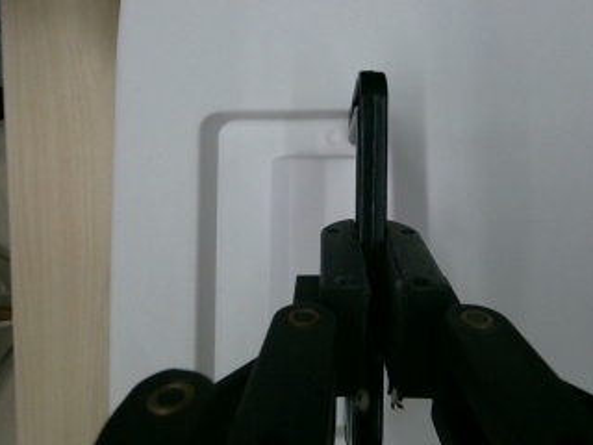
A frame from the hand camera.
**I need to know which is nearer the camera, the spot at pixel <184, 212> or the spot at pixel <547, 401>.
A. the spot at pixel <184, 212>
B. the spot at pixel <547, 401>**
B

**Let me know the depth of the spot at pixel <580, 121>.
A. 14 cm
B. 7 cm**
A

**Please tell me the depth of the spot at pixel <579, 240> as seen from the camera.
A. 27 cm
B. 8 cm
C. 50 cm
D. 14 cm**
D

